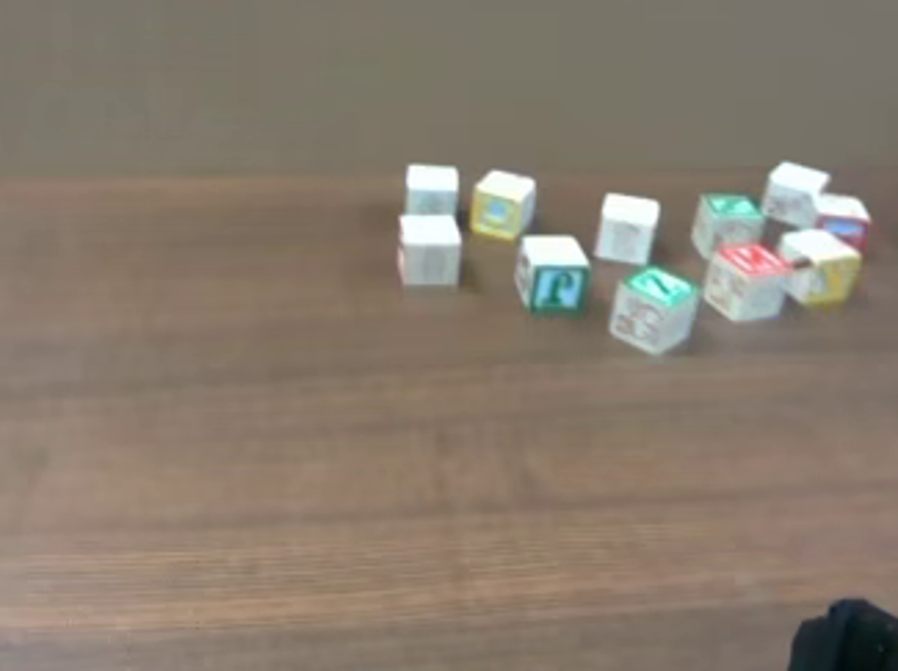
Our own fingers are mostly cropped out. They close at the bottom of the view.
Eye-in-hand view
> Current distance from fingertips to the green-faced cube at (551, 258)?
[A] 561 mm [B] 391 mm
B
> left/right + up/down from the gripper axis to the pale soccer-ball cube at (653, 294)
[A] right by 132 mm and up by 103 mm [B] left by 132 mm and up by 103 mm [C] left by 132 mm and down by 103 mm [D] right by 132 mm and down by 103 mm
D
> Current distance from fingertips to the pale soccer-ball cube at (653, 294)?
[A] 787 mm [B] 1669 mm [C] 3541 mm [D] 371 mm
D
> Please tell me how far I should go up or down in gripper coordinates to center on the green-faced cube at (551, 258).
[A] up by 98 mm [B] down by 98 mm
B
